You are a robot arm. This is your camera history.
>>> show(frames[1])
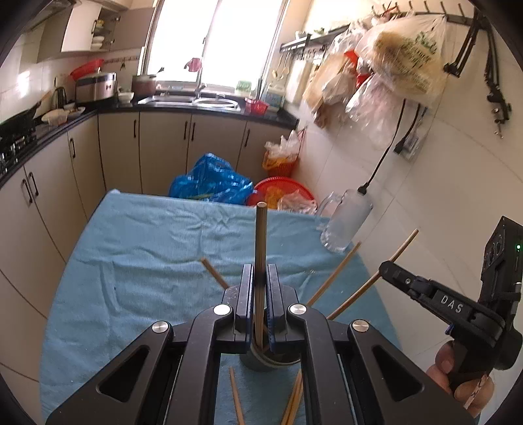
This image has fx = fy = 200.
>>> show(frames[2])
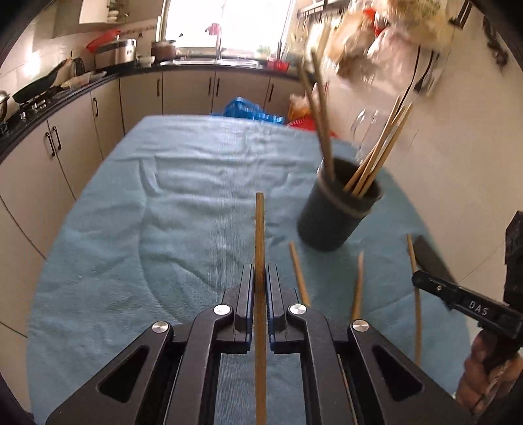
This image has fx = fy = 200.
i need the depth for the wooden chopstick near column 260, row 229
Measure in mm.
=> 141 millimeters.
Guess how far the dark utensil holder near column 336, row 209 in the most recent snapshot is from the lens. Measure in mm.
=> 207 millimeters.
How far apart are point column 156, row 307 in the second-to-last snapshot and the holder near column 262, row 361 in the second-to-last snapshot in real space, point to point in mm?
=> 195 millimeters.
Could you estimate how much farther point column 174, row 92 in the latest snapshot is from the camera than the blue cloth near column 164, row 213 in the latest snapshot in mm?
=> 852 millimeters.
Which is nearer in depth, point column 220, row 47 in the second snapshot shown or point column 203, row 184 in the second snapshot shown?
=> Point column 203, row 184 in the second snapshot shown.
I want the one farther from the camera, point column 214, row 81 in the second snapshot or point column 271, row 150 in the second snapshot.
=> Point column 214, row 81 in the second snapshot.
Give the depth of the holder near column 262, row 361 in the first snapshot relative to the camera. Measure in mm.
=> 192 millimeters.
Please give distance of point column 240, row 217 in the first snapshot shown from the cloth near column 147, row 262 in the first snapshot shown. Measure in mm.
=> 254 millimeters.
